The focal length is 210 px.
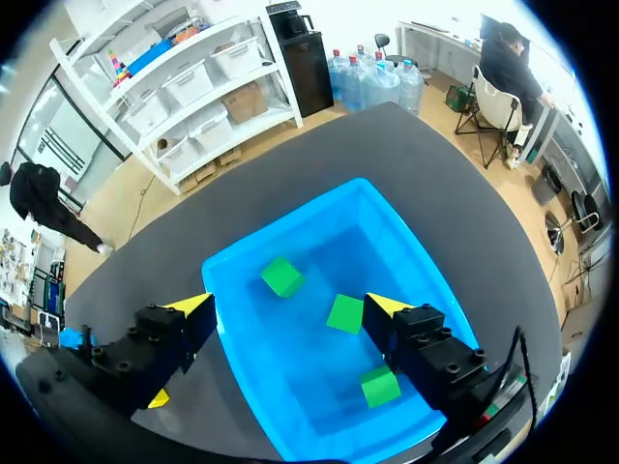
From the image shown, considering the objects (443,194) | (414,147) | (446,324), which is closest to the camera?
(446,324)

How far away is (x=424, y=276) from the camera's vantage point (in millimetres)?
131

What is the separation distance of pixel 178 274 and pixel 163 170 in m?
1.471

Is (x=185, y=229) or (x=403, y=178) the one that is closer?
(x=403, y=178)

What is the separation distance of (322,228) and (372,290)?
0.080 m

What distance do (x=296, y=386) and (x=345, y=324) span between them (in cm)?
8.9

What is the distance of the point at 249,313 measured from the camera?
192mm

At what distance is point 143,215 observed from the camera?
4.798 feet

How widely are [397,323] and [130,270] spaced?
43.0cm

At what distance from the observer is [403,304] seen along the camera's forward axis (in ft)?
0.290

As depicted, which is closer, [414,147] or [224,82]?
[414,147]

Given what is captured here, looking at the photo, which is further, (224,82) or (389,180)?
(224,82)

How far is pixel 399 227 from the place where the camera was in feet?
0.465

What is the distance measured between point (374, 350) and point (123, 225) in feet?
7.478

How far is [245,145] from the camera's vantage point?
1474 millimetres

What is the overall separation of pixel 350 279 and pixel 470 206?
192 mm

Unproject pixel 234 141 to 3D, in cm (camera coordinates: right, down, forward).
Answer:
(-44.3, -59.2, 129.8)

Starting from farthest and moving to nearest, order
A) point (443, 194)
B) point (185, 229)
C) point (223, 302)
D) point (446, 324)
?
point (185, 229) > point (443, 194) > point (223, 302) > point (446, 324)

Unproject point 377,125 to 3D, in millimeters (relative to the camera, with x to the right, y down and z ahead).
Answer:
(136, -173, 300)

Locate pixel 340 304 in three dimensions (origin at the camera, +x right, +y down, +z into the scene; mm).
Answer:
(36, 66, 161)

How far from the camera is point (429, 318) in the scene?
2.64 inches

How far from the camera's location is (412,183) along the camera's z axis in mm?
235

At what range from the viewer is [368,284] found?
19.1 cm
